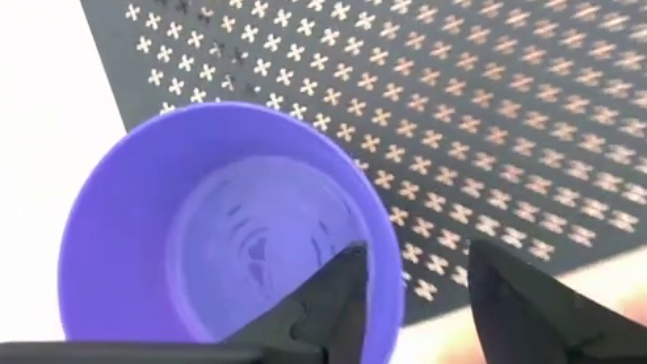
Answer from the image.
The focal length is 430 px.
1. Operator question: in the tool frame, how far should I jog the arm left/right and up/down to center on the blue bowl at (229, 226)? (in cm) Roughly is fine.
8 left, 3 down
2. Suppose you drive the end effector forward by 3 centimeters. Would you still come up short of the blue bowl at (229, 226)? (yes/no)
Yes.
